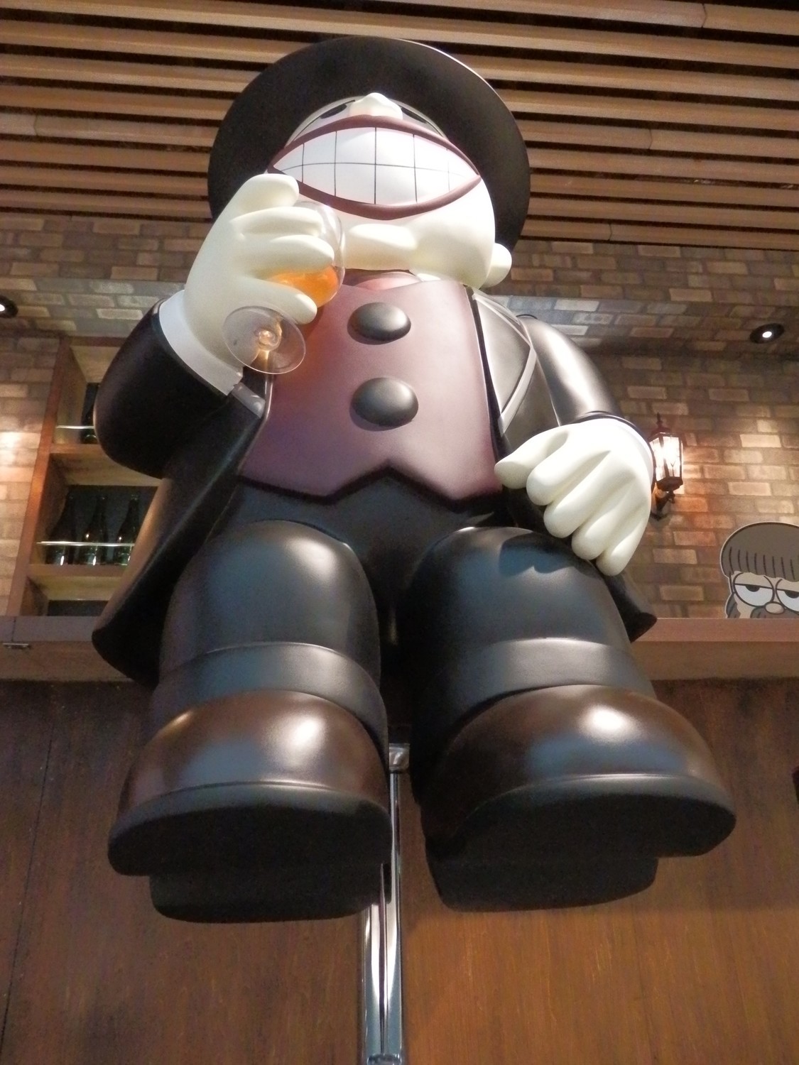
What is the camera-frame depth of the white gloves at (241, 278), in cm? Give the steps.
Edges: (314, 209), (196, 375)
Physical size across the line of sight: about 20.3 cm
Size in the image = sqrt((314 - 196)^2 + (375 - 209)^2) = 204 px
Focal length: about 770 px
Depth = focal length * physical size / size in the image = 770 * 20.3 / 204 = 76.6 cm
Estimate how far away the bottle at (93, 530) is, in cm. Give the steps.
Edges: (102, 495), (88, 564)
Physical size across the line of sight: about 23.9 cm
Size in the image = sqrt((102 - 88)^2 + (564 - 495)^2) = 70 px
Depth = focal length * physical size / size in the image = 770 * 23.9 / 70 = 262.9 cm
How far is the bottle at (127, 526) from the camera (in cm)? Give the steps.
Edges: (138, 497), (114, 564)
Physical size across the line of sight: about 23.5 cm
Size in the image = sqrt((138 - 114)^2 + (564 - 497)^2) = 71 px
Depth = focal length * physical size / size in the image = 770 * 23.5 / 71 = 254.9 cm
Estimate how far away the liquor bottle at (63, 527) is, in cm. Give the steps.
Edges: (69, 491), (56, 565)
Physical size across the line of sight: about 25.2 cm
Size in the image = sqrt((69 - 56)^2 + (565 - 491)^2) = 75 px
Depth = focal length * physical size / size in the image = 770 * 25.2 / 75 = 258.7 cm
